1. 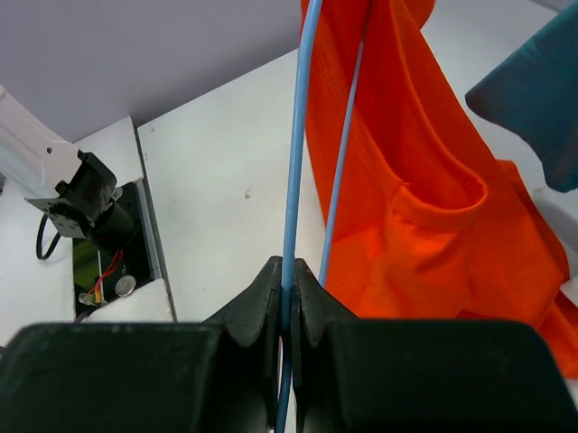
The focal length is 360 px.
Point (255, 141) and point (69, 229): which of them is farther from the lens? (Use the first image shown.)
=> Point (255, 141)
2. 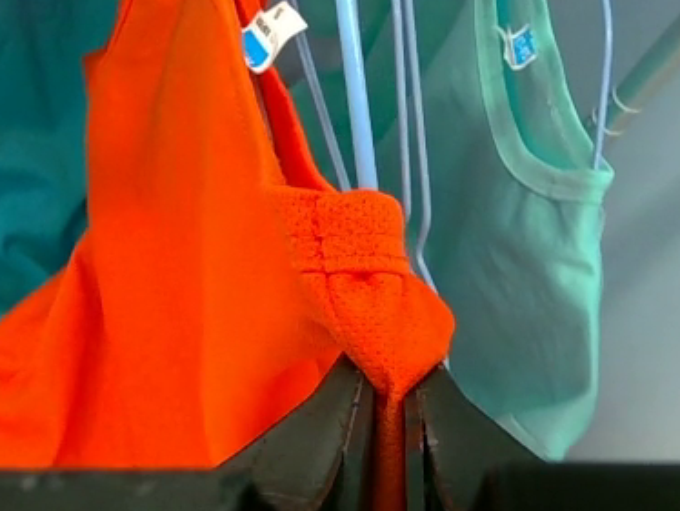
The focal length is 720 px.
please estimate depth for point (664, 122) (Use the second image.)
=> 49.8 cm
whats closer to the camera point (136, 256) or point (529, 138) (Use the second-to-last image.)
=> Point (529, 138)
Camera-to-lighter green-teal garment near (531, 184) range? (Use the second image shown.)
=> 35.3 cm
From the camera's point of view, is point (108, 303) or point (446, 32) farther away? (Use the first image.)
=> Point (446, 32)
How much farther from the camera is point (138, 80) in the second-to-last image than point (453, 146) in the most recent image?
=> 21.5 cm
